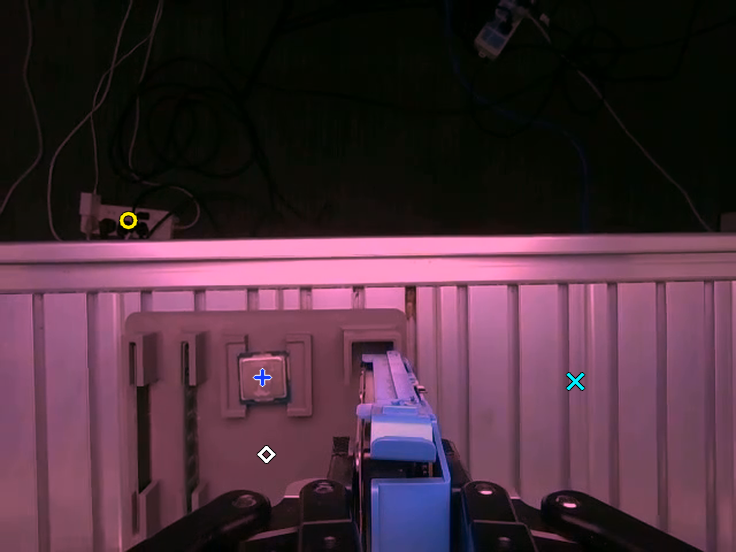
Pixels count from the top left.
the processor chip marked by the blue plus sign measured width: 0.036 meters
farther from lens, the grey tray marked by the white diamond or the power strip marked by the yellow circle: the power strip
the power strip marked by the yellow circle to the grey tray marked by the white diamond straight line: 1.008 meters
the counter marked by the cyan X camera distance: 0.356 meters
